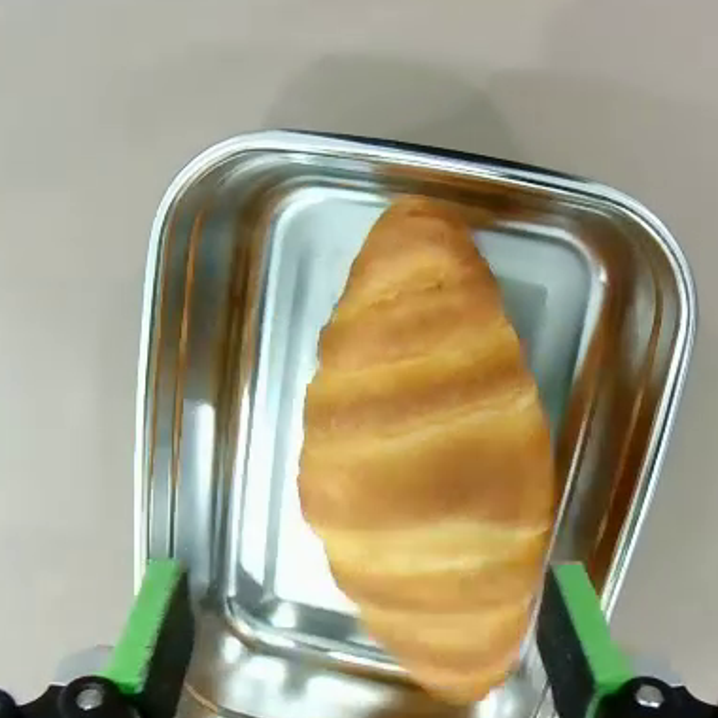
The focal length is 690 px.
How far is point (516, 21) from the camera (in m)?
0.177
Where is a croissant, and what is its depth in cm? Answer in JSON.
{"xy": [429, 475], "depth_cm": 16.9}
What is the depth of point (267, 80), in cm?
19.3
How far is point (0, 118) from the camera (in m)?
0.210
